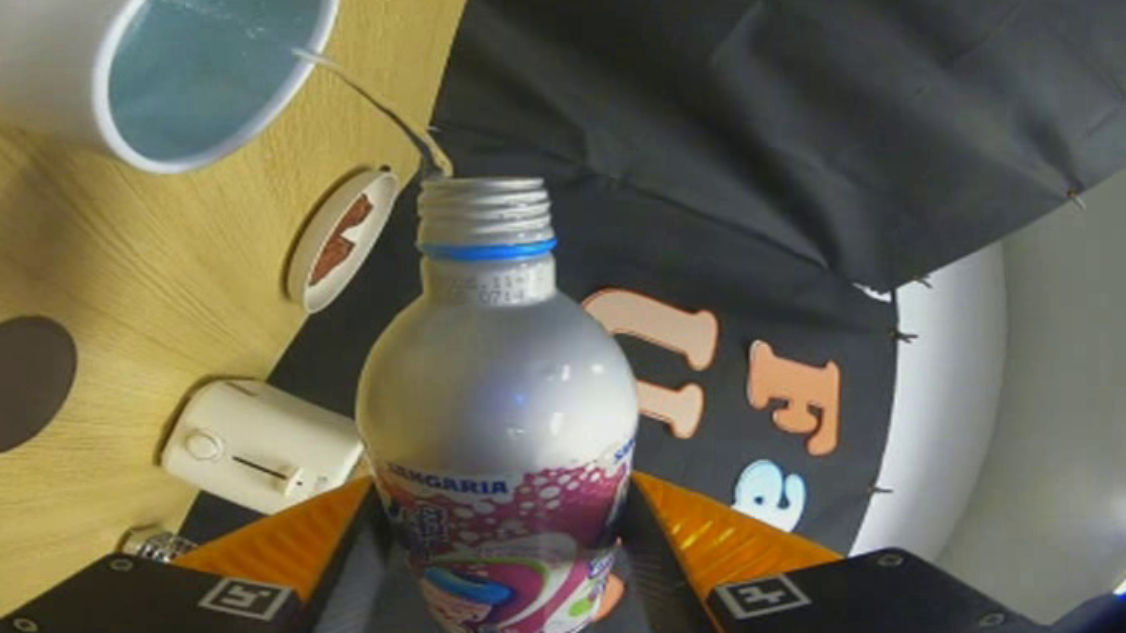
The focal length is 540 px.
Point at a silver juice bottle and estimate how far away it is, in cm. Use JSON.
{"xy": [495, 380], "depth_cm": 10.3}
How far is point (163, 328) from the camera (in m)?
0.319
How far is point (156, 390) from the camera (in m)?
0.354
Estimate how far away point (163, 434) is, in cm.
40.4
